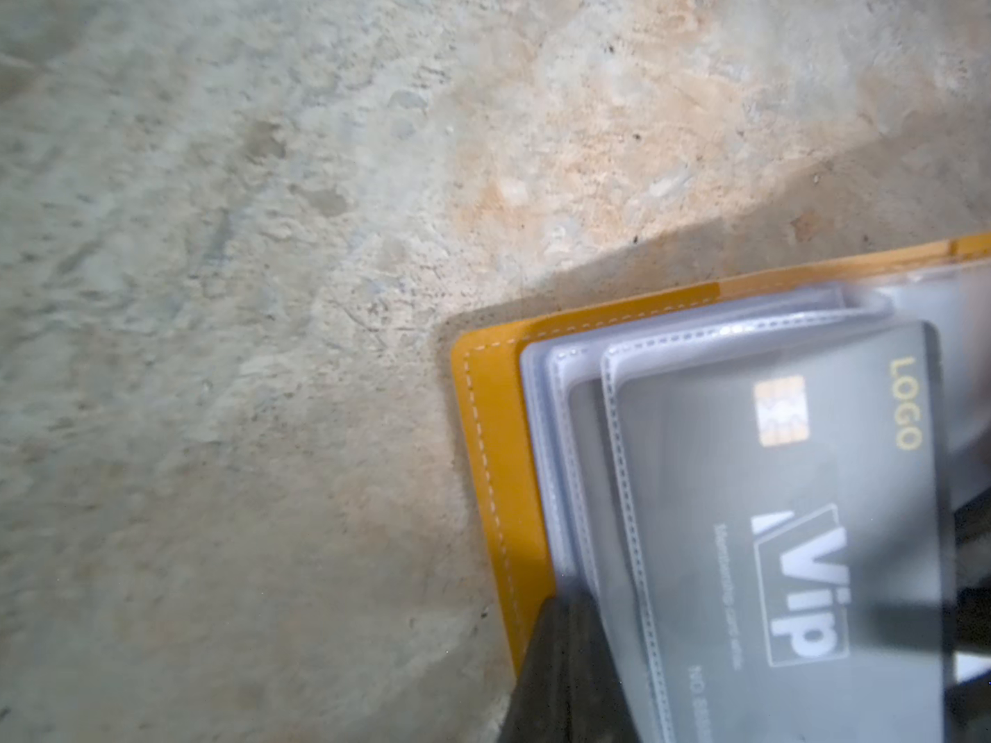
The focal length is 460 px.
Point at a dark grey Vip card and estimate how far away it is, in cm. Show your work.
Pixel: (781, 449)
Endpoints: (641, 558), (946, 530)
Apparent size = √((946 - 641)² + (558 - 530)²) = 306 px
True size ≈ 5.5 cm
Depth = focal length · true size / apparent size = 460 · 5.5 / 306 = 8.3 cm
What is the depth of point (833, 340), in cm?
7.8
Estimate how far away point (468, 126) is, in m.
0.092
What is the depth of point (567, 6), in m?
0.099
